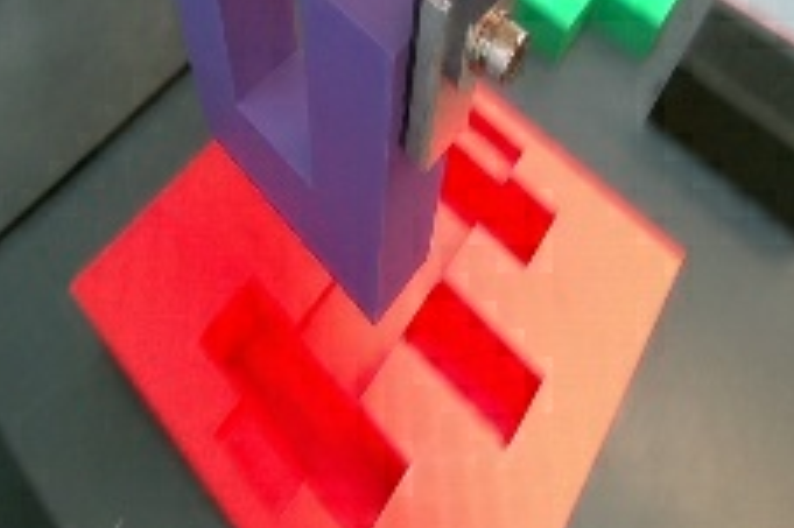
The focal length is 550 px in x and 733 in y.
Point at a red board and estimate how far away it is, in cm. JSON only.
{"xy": [424, 470], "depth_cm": 24.3}
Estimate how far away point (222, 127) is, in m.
0.23
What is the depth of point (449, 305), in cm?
30.0
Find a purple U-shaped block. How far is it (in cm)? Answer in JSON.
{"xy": [316, 120], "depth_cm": 15.8}
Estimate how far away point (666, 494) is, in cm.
29.4
